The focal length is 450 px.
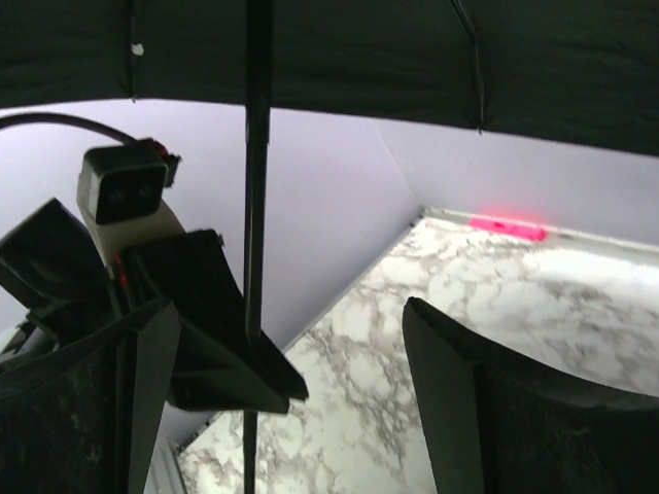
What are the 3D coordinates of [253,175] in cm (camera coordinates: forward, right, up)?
(20.1, -3.4, 3.2)

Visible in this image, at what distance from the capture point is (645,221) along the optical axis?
627 millimetres

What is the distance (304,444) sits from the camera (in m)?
0.69

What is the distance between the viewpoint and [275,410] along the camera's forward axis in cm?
22.8

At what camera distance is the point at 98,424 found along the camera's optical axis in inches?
3.52

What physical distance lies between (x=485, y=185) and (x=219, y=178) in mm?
488

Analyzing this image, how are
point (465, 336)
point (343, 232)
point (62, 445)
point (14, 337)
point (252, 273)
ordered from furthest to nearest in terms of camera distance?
point (343, 232) → point (14, 337) → point (252, 273) → point (465, 336) → point (62, 445)

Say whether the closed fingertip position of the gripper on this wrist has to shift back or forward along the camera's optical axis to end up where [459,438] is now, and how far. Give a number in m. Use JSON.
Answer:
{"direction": "back", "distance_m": 0.053}

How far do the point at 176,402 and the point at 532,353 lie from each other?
1.668 ft

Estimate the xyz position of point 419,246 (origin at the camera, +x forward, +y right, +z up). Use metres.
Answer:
(0.928, 0.183, 0.001)

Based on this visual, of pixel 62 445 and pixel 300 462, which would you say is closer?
pixel 62 445

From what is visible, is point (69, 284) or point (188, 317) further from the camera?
point (69, 284)

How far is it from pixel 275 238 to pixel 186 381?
0.65 m

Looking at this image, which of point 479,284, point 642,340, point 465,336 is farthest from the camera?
point 479,284

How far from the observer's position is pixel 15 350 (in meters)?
0.34

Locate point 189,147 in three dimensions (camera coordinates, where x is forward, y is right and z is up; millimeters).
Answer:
(781, -248, 177)

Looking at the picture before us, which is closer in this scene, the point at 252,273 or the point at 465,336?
the point at 465,336

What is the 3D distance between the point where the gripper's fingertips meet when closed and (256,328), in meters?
0.10

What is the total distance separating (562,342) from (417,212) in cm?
51.8

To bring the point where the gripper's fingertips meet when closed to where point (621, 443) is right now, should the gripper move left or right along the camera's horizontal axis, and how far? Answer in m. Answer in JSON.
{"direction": "right", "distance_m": 0.045}

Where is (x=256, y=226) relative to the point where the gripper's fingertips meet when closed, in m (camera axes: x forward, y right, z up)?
(0.063, -0.021, 0.029)

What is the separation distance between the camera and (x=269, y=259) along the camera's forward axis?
0.90m

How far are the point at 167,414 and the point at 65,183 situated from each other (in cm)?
47.8

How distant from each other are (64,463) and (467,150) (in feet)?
2.66

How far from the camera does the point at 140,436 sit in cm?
11.2

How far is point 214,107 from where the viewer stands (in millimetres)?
790

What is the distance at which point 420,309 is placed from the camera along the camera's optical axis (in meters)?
0.13
